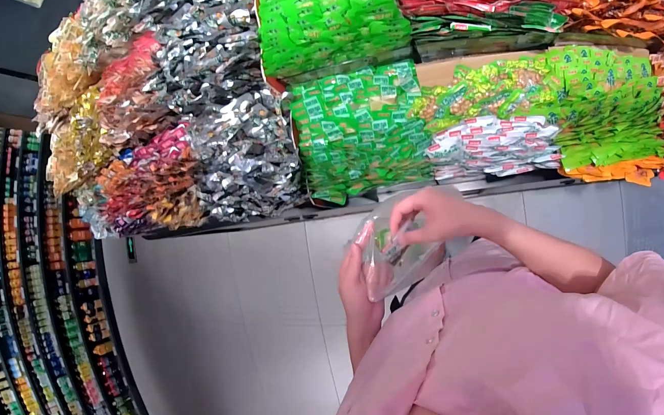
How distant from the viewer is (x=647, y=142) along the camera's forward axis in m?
0.424

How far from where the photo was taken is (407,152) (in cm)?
64.8

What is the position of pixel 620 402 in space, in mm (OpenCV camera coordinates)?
(167, 121, 99)

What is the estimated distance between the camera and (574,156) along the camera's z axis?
0.514 metres

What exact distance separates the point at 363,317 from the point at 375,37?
19.24 inches

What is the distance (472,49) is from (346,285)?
1.749 ft

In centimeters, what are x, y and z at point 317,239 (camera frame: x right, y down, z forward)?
(-9.1, 19.6, 195.7)

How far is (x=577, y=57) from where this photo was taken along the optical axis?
46.5cm

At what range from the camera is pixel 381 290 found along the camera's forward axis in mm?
466

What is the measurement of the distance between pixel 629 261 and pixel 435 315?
0.863 feet

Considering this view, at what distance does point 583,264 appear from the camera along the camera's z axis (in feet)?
1.066

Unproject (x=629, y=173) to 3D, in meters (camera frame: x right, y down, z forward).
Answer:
(0.689, -0.095, 0.484)

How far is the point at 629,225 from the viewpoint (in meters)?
1.232

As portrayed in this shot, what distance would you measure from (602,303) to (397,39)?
52.7 centimetres

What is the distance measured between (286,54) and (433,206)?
0.411 metres

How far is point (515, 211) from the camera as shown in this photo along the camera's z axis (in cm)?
152.3

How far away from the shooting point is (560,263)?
0.347m
